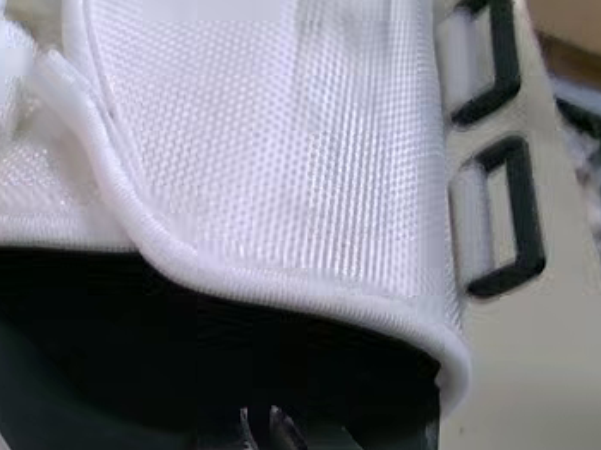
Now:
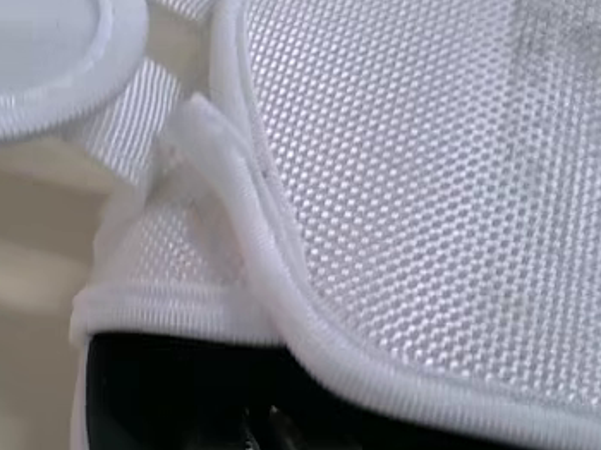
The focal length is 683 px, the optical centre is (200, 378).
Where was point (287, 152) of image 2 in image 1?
[123, 98]
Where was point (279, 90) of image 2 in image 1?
[118, 49]
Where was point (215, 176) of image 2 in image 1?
[64, 114]
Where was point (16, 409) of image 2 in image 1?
out of view
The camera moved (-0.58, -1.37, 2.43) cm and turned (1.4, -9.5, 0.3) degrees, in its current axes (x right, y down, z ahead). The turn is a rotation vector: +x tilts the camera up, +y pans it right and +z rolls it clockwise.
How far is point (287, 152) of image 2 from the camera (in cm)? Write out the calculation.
Match in image 1: (123, 98)
Lens distortion: small
With the camera's turn undone = (123, 98) rotated by (-1.4, 9.5, -0.3) degrees = (235, 119)
Shift in x = 235 - 287 = -52 px
Pixels from centre = 235 - 200 = 35 px
Depth = (focal length × move right - pixels from centre × move ahead) / shift = (683 × (-0.58) - 35 × 2.43) / (-52) = (-396.14 - 85.05) / (-52) = -481.19 / (-52) = 9.3 cm
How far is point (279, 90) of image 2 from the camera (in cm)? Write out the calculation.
Match in image 1: (118, 49)
Lens distortion: small
With the camera's turn undone = (118, 49) rotated by (-1.4, 9.5, -0.3) degrees = (230, 71)
Shift in x = 230 - 279 = -49 px
Pixels from centre = 230 - 200 = 30 px
Depth = (focal length × move right - pixels from centre × move ahead) / shift = (683 × (-0.58) - 30 × 2.43) / (-49) = (-396.14 - 72.9) / (-49) = -469.04 / (-49) = 9.6 cm
